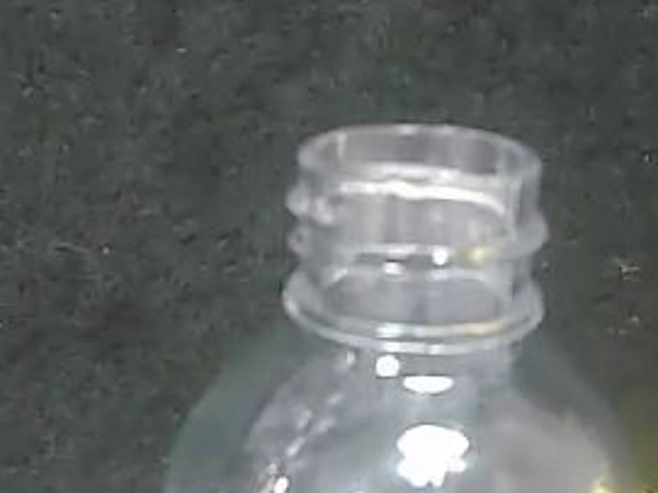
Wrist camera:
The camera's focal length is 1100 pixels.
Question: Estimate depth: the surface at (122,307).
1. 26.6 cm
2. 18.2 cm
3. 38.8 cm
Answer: 2. 18.2 cm

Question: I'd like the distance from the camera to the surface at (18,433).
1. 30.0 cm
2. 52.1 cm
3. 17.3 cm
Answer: 3. 17.3 cm

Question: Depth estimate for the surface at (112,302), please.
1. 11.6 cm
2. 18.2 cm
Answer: 2. 18.2 cm

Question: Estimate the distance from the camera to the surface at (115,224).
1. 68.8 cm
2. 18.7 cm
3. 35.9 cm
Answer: 2. 18.7 cm

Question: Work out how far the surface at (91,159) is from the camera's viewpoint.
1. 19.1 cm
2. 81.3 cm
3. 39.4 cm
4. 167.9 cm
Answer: 1. 19.1 cm

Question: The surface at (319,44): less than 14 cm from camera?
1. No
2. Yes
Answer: 1. No

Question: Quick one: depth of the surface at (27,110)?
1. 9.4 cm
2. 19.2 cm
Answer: 2. 19.2 cm

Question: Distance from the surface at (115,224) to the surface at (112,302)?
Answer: 1.4 cm

